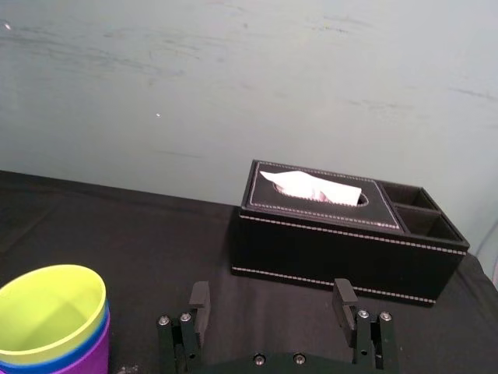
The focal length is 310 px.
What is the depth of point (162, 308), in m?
0.310
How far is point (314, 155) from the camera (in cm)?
70.8
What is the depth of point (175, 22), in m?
0.605
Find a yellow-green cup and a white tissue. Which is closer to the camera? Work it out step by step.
Yellow-green cup: pixel (52, 309), depth ≈ 21.5 cm
White tissue: pixel (301, 185), depth ≈ 36.2 cm
Compare the depths: 21.5 < 36.2
Closer to the camera: yellow-green cup
